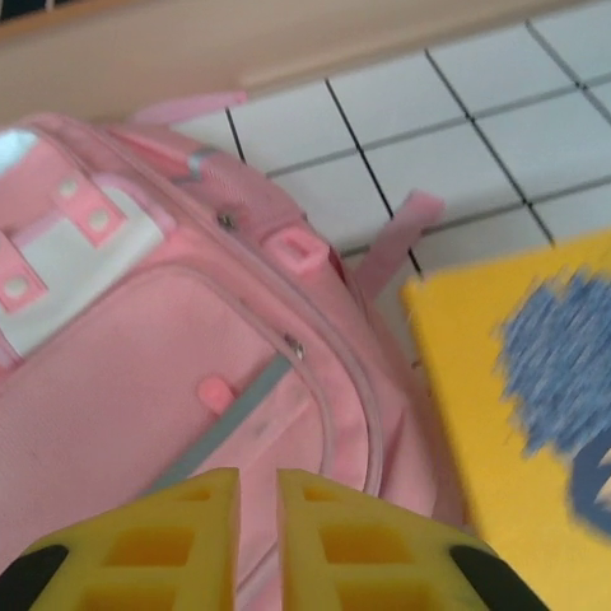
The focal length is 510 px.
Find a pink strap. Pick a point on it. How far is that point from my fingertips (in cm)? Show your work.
Where the fingertips would meet: pixel (258, 491), depth ≈ 9.4 cm
Pink strap: pixel (421, 210), depth ≈ 39.6 cm
Forward = object depth − fingertip depth = 39.6 − 9.4 = 30.2 cm
Right of the fingertips ≈ 13.3 cm
Down from the fingertips ≈ -11.1 cm
Total distance = √(forward² + right² + down²) = √(30.2² + 13.3² + (-11.1)²) = 34.8 cm
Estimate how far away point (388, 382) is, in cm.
25.2
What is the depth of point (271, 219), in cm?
32.1
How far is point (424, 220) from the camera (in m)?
0.391
